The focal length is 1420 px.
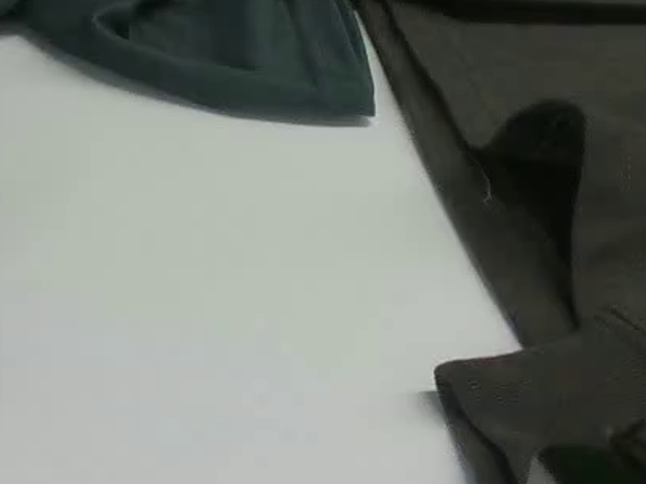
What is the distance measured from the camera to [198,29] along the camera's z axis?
1.658 ft

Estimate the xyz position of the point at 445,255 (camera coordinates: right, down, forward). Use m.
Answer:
(0.035, 0.004, 0.418)

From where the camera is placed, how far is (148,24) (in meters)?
0.509

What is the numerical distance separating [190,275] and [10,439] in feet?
0.264

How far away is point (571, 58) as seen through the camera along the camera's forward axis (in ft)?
1.698

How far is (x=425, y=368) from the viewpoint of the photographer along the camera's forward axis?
0.378m

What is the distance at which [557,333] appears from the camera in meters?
0.391

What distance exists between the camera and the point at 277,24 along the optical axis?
511 millimetres

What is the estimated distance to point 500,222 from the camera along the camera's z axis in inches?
16.88

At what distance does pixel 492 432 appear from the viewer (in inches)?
14.03

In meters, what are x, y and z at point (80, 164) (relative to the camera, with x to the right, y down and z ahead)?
(-0.077, -0.025, 0.447)

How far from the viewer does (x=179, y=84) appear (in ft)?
1.569

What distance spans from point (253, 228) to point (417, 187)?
0.182 feet

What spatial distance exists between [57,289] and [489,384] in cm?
12.0

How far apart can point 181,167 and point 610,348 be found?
0.143m

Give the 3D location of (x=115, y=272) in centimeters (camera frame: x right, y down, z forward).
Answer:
(-5.9, 0.9, 40.1)

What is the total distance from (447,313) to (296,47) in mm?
144
